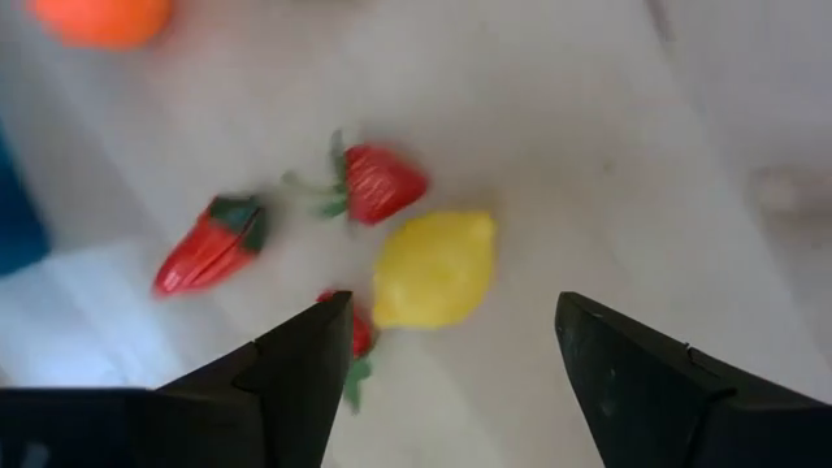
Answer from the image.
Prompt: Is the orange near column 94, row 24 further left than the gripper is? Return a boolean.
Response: true

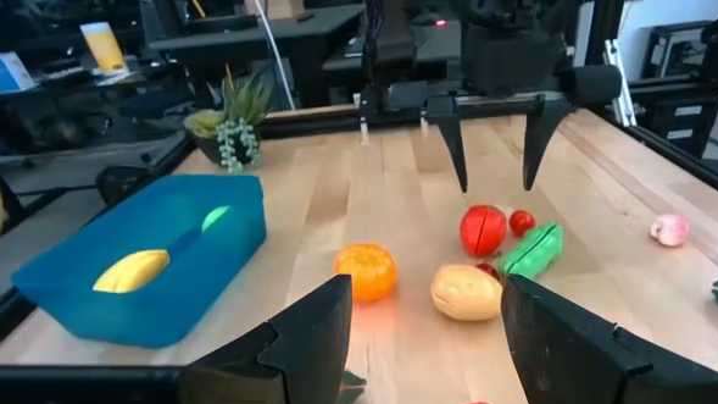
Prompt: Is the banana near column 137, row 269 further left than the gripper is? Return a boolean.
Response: true

